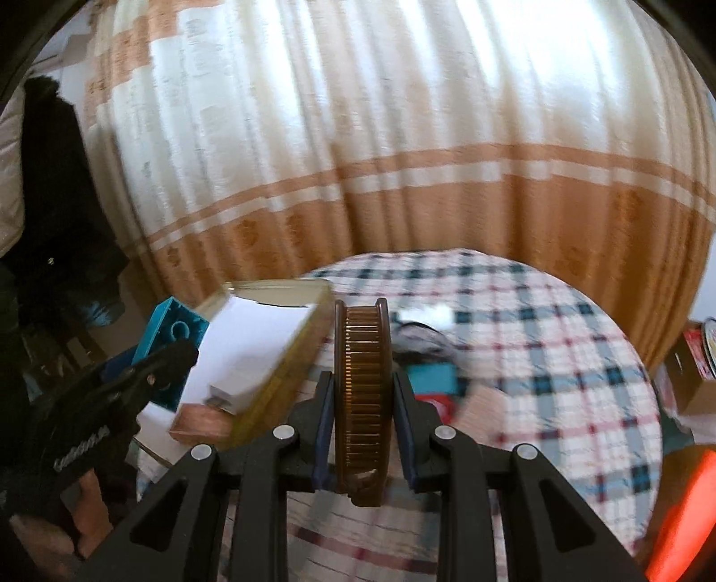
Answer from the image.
Q1. Which one is more in the foreground, the surface at (287,227) or the surface at (421,495)?
A1. The surface at (421,495).

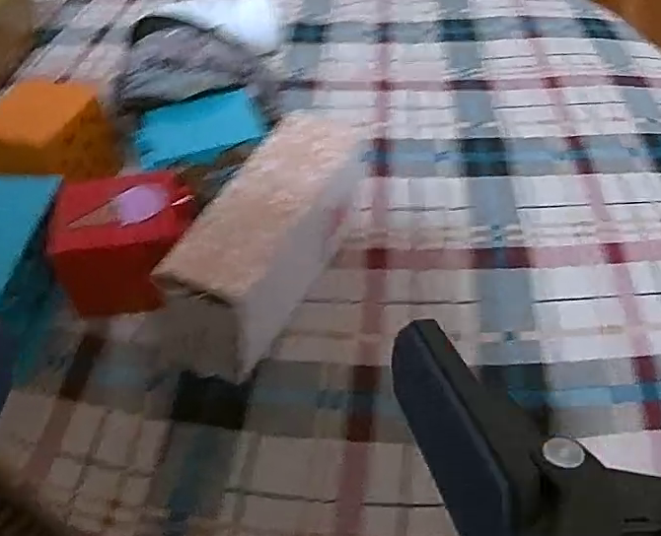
Q2. Which one is more in the foreground, the surface at (636,161) or the surface at (501,520)?
A2. The surface at (501,520).

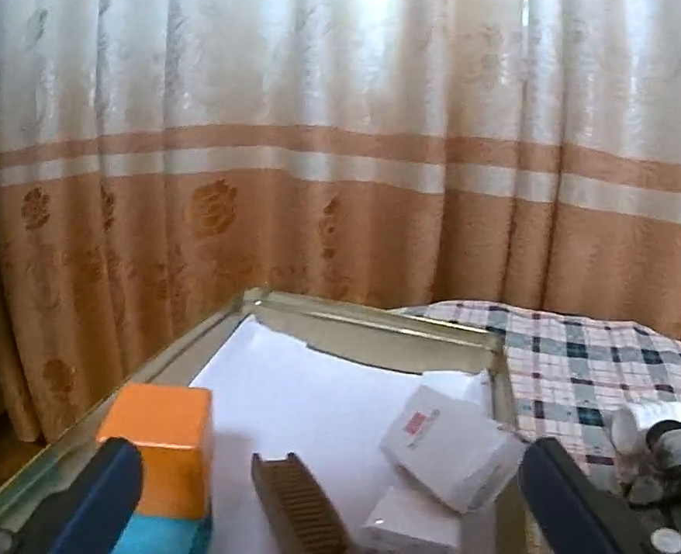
Q3. Which one is more in the foreground, the surface at (38,292) or the surface at (166,77)?
A3. The surface at (166,77).

